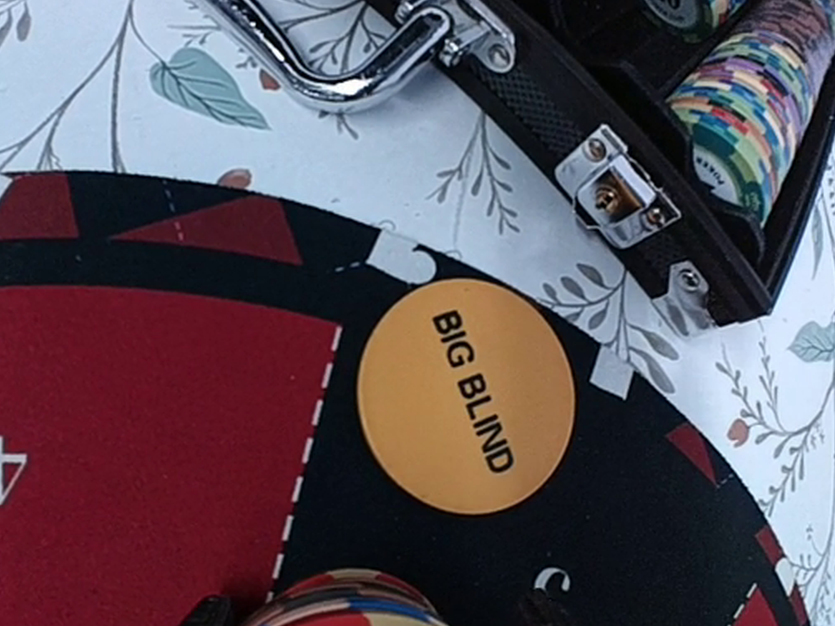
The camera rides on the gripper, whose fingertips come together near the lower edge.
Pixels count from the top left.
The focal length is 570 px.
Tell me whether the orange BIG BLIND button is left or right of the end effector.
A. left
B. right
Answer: B.
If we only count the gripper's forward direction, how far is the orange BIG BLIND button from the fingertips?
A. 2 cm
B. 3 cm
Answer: B.
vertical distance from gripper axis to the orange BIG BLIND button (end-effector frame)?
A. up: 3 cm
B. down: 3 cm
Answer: A.
